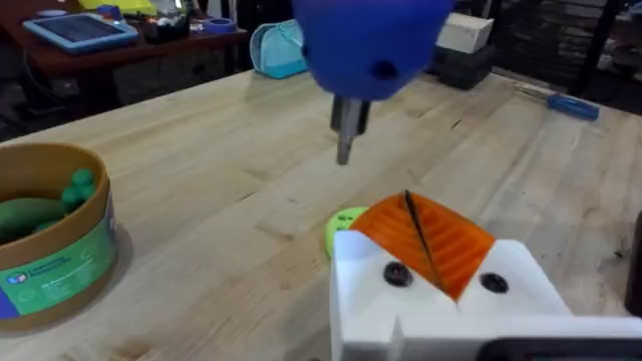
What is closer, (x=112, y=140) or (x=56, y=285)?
(x=56, y=285)

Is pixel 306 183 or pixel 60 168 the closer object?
pixel 60 168

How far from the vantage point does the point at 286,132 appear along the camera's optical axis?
563 millimetres

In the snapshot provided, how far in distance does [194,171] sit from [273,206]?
121 mm

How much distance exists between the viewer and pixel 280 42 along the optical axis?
0.727 m

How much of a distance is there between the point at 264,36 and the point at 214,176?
1.203 ft

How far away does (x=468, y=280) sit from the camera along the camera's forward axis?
0.110 m

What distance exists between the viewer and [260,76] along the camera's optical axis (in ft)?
2.403

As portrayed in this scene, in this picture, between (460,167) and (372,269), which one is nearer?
(372,269)

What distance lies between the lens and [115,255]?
1.090 feet

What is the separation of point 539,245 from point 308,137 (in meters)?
0.332

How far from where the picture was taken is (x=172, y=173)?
0.461 metres

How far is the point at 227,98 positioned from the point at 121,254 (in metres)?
0.359

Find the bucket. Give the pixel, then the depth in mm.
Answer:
(50,236), 253 mm

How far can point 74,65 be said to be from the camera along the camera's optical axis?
3.571 ft

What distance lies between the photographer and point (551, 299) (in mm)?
103

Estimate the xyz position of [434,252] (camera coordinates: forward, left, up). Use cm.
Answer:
(12.0, -3.8, -2.2)

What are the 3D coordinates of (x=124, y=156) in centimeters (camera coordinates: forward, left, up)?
(48.2, 25.5, 3.6)
